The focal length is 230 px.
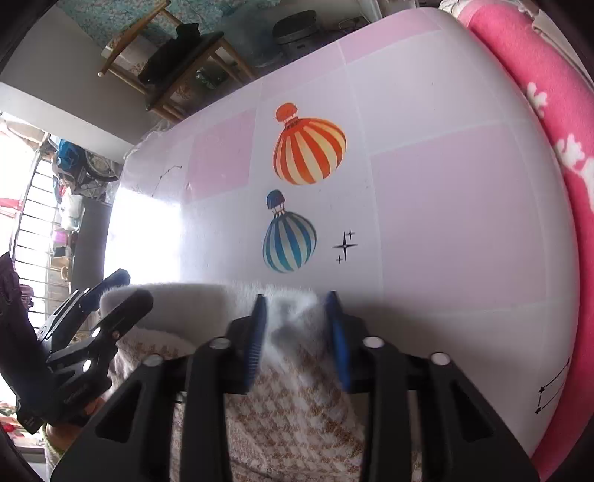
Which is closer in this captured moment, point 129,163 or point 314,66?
point 314,66

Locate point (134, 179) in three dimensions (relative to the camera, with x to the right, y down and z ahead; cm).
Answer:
(-25.6, -10.6, 28.9)

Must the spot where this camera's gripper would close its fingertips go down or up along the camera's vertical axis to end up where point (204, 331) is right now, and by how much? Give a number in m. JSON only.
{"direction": "down", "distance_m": 0.025}

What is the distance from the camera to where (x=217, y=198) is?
187mm

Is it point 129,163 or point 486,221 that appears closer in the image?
point 486,221

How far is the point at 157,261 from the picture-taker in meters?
0.218

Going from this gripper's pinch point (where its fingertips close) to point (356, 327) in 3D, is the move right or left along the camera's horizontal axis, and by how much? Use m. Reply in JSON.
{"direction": "right", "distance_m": 0.023}

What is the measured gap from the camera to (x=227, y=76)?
1062 mm

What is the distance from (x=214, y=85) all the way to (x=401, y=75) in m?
1.428

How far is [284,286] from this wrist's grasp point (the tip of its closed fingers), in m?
0.019

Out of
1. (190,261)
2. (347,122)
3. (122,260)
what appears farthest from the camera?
(122,260)

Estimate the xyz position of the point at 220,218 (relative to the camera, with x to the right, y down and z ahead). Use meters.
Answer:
(-0.061, -0.023, 0.181)

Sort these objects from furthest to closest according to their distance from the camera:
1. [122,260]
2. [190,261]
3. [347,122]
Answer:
[122,260]
[190,261]
[347,122]

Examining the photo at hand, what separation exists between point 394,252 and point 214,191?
0.508 ft

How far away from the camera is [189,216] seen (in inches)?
7.97

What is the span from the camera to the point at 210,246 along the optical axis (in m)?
0.181

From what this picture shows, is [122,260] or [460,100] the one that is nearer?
[460,100]

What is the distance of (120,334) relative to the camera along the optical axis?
0.106 metres

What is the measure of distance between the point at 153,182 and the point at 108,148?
130.2cm

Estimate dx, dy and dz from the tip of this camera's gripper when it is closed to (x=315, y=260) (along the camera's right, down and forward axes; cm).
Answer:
(1.0, -2.8, 0.5)

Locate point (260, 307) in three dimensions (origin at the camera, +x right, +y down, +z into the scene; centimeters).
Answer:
(-1.7, 3.0, 10.9)

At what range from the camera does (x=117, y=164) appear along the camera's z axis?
1158 millimetres

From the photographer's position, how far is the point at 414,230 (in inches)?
4.02

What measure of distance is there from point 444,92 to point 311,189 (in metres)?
0.107

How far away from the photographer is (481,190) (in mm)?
80

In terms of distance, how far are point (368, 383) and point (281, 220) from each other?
112mm

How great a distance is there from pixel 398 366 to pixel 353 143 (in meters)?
0.122
